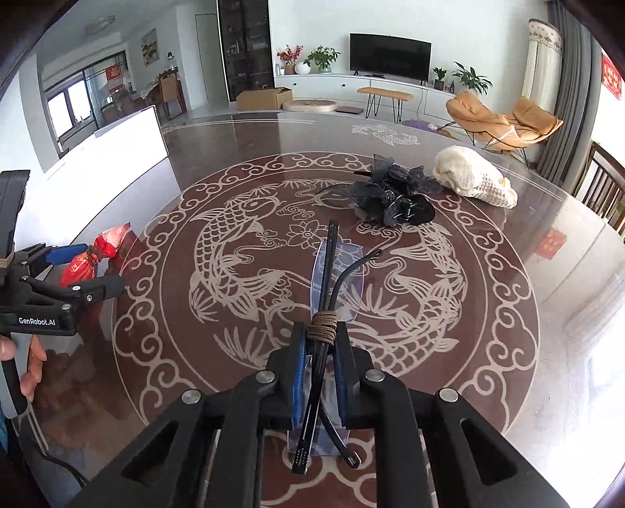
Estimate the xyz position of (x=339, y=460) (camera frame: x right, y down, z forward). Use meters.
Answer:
(0.011, 0.092, 0.089)

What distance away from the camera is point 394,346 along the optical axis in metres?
0.128

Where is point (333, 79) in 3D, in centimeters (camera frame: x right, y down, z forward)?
(19.1, -210.0, 207.5)

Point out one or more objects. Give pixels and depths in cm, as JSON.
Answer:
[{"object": "gauze bow", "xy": [395, 195], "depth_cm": 17.2}]

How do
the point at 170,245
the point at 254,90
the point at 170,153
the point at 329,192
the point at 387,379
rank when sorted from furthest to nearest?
the point at 254,90, the point at 170,153, the point at 329,192, the point at 170,245, the point at 387,379

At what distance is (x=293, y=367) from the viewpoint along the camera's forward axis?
76 mm

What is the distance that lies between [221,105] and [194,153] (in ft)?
12.358

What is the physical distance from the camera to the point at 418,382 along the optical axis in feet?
0.369

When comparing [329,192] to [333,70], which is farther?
[333,70]

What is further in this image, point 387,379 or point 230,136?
point 230,136

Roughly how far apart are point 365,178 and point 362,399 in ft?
0.744

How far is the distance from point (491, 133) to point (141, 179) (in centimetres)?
174.6

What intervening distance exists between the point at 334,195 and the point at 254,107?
290.3 cm

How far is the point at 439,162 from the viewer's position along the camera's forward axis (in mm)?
217

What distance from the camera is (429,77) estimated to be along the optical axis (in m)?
1.736

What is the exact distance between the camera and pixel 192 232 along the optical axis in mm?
195

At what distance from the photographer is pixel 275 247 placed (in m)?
0.179

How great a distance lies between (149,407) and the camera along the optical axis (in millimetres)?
100
